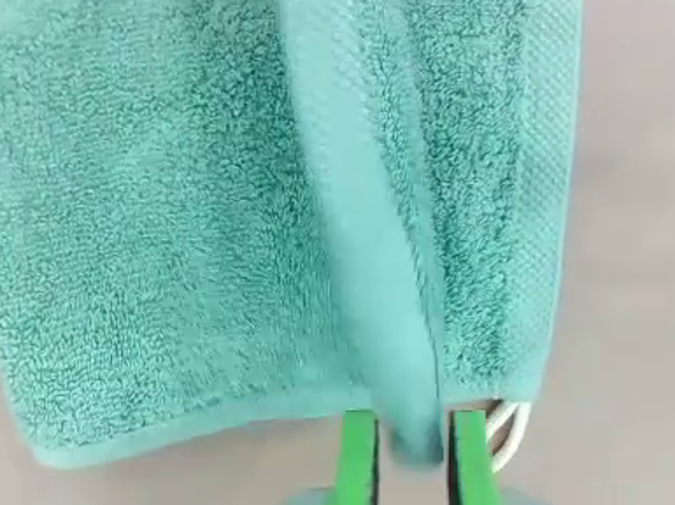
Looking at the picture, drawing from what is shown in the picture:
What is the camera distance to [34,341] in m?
0.18

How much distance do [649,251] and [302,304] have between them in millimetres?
122

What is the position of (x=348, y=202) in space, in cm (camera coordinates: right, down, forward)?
(0.2, -1.0, 13.2)

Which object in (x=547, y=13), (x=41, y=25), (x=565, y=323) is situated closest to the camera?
(x=41, y=25)

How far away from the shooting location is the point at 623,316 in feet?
0.69

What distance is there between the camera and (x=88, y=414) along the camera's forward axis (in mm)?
184

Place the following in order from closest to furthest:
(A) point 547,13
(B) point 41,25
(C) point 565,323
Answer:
(B) point 41,25, (A) point 547,13, (C) point 565,323

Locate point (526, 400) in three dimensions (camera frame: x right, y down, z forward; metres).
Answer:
(0.064, 0.050, 0.206)

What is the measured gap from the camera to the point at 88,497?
0.20 m

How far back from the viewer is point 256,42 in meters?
0.17

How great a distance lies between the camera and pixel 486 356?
7.81 inches

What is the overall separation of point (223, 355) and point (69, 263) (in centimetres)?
5.3

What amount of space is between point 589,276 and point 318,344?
0.308ft

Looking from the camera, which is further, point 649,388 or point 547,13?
point 649,388

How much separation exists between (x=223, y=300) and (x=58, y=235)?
52 mm

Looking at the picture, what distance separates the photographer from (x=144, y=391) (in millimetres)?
186

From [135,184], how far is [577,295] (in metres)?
0.14

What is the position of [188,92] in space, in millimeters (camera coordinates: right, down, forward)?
(-41, -44, 167)

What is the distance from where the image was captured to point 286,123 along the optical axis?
0.17 meters

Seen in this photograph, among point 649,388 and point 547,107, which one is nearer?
point 547,107

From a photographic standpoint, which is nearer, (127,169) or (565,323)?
(127,169)

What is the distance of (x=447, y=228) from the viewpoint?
186 mm

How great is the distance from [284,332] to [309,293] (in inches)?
0.55
